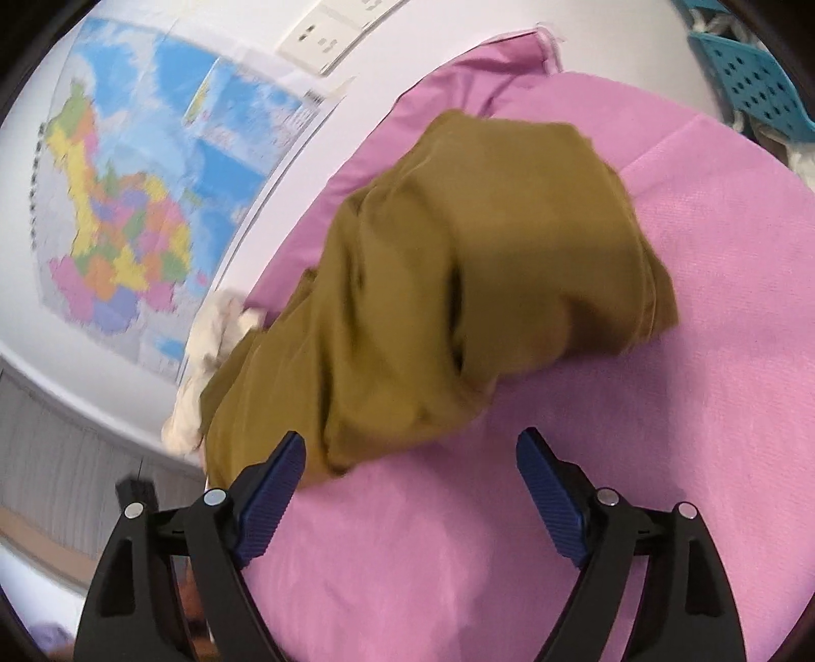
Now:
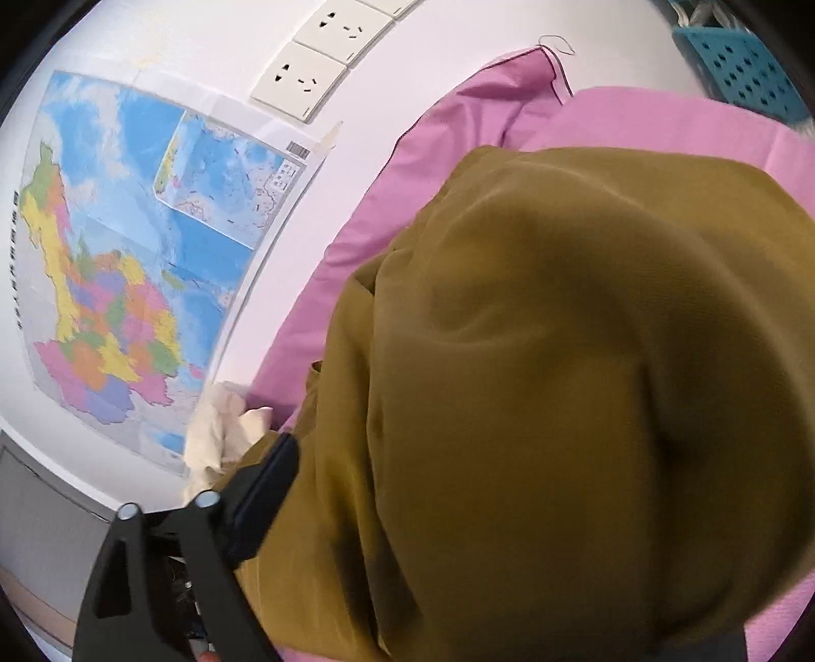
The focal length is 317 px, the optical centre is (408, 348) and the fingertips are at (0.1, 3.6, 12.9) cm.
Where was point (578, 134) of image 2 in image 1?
[541, 107]
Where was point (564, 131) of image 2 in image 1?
[532, 104]
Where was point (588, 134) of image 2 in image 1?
[548, 108]
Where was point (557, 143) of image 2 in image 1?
[517, 114]
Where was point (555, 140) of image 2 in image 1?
[518, 113]
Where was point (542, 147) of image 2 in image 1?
[504, 116]
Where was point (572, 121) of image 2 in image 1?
[541, 97]
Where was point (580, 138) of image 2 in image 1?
[540, 111]
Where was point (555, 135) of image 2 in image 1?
[524, 107]
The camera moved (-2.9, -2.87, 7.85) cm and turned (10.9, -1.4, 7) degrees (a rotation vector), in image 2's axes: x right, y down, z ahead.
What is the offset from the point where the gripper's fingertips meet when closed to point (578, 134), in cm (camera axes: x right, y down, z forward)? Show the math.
Same point in image 1: (541, 107)
Lens distortion: too large to triangulate
Estimated depth ≈ 16.6 cm
Right of the camera ≈ 12.4 cm
Down from the camera ≈ -15.6 cm
From the fingertips = (right, down, depth) - fingertips = (12.4, -15.6, 16.6) - (0.1, 3.6, 12.9) = (12.3, -19.2, 3.7) cm
Between the fingers? no
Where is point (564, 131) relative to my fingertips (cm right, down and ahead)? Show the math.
Same point in image 1: (532, 104)
Lens distortion: too large to triangulate
Estimated depth ≈ 18.1 cm
Right of the camera ≈ 12.2 cm
Down from the camera ≈ -16.9 cm
From the fingertips = (right, down, depth) - fingertips = (12.2, -16.9, 18.1) - (0.1, 3.6, 12.9) = (12.1, -20.5, 5.2) cm
Between the fingers? no
